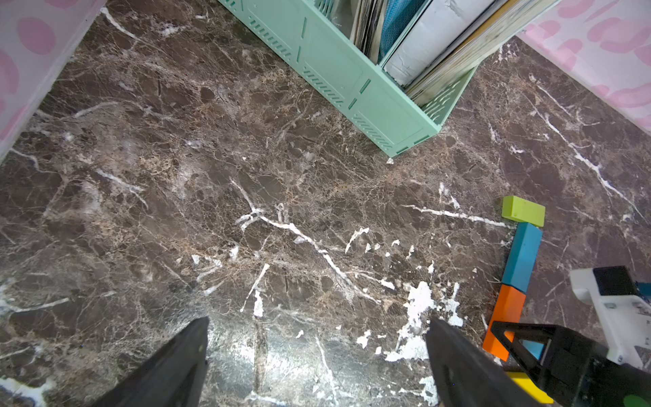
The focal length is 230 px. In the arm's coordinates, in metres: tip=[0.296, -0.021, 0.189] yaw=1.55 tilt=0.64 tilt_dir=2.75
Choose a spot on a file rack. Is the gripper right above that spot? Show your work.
File rack: at (352, 88)
Spot straight below the gripper: (277, 268)
Error right in the picture ≈ 0.071 m
Error up in the picture ≈ 0.186 m
Picture right, in the arm's axes = (cos(yaw), sin(yaw)) = (cos(1.55), sin(1.55)) = (0.021, 1.000)
Picture up, in the arm's axes = (-sin(yaw), cos(yaw)) = (-1.000, 0.021)
Move = error right × picture right + error up × picture up = 0.071 × (0.021, 1.000) + 0.186 × (-1.000, 0.021) = (-0.185, 0.075) m
Target = tip + move = (0.296, -0.021) + (-0.185, 0.075) = (0.111, 0.054) m
Distance to move = √((-0.185)² + 0.075²) = 0.200 m
Lined up (within 0.02 m)? 0.200 ≥ 0.02, so no
